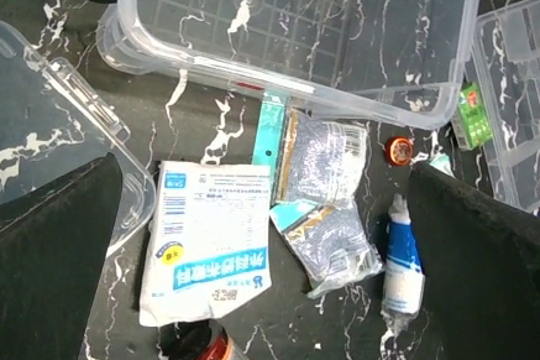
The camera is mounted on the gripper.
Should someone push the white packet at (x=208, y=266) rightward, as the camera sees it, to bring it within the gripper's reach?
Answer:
yes
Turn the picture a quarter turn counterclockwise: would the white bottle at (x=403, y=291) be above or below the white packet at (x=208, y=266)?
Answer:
above
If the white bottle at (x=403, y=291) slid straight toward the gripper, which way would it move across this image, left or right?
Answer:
left
